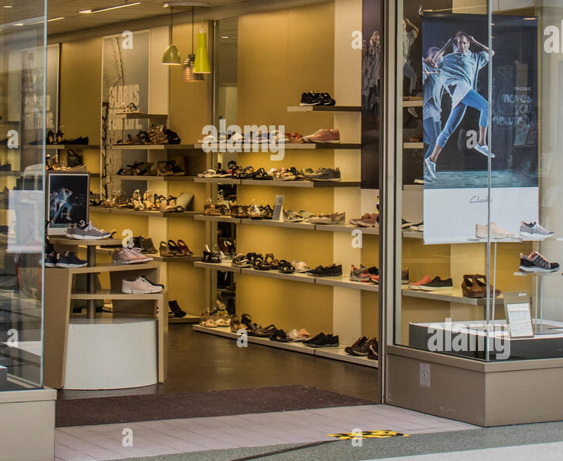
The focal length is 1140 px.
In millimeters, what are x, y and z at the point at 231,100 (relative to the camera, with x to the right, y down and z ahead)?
(-526, -1366, 11875)

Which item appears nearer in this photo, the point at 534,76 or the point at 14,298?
the point at 14,298

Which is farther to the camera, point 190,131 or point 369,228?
point 190,131

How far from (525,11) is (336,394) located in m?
2.93

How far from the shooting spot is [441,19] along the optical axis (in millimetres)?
7259

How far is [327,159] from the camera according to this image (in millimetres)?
10290

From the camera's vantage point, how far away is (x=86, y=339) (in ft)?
27.0

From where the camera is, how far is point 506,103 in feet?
24.4

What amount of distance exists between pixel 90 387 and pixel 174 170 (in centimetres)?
460

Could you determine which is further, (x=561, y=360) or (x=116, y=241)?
(x=116, y=241)

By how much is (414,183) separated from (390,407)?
1.48 metres

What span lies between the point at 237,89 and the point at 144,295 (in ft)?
12.2

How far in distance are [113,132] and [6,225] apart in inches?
300

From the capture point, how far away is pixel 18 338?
592 cm

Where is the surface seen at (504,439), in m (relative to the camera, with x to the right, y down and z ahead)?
(1.25, 1.17, 6.49)

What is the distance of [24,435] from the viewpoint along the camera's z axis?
222 inches

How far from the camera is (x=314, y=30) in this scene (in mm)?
10618

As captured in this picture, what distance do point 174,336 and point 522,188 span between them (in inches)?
186

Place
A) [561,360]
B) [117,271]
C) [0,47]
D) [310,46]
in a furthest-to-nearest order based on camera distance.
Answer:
[310,46], [117,271], [561,360], [0,47]

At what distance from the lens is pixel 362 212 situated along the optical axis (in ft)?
32.6

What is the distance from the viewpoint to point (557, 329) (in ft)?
24.1

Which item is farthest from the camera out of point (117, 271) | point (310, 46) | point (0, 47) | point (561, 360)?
point (310, 46)

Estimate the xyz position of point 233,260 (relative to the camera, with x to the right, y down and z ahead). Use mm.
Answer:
(-474, 294, 11268)
